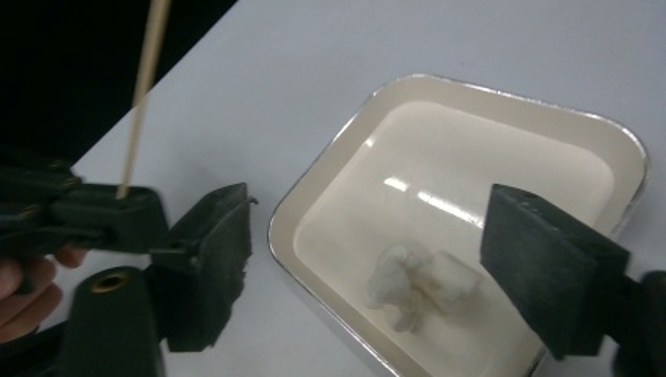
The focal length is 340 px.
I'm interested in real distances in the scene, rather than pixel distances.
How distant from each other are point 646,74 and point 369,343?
20.1cm

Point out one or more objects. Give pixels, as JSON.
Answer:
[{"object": "stick", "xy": [143, 95]}]

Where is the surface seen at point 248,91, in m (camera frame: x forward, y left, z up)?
(0.331, 0.081, 0.094)

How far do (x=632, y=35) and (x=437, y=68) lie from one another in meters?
0.110

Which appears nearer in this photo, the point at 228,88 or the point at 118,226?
the point at 118,226

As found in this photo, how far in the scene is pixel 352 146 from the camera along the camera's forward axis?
229mm

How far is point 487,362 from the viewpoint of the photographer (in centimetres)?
14.2

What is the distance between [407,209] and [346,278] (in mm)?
52

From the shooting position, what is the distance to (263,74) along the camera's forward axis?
339 mm

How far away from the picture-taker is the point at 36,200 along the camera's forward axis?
0.137 meters

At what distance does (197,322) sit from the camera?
6.9 cm

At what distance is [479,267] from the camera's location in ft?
0.535

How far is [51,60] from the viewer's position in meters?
0.560

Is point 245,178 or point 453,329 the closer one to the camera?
point 453,329

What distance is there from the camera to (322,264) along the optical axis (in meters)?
0.199

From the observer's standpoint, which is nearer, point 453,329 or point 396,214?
point 453,329

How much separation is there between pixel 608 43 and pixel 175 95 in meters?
0.396

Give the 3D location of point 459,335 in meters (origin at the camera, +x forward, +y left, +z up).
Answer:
(0.152, -0.057, -0.066)
